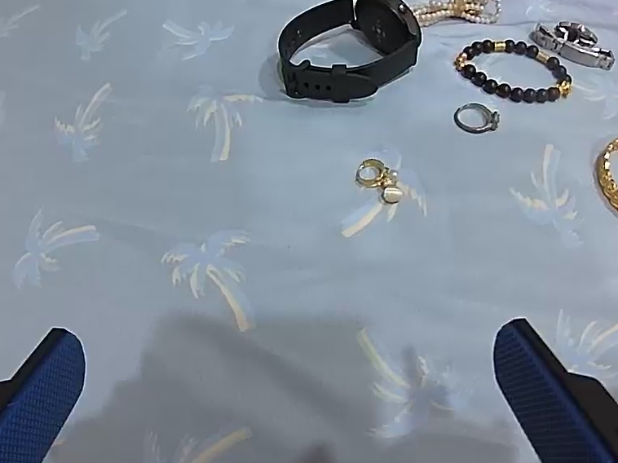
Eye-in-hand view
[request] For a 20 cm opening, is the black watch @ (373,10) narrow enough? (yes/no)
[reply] Yes.
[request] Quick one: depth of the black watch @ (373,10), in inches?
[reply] 10.7 in.
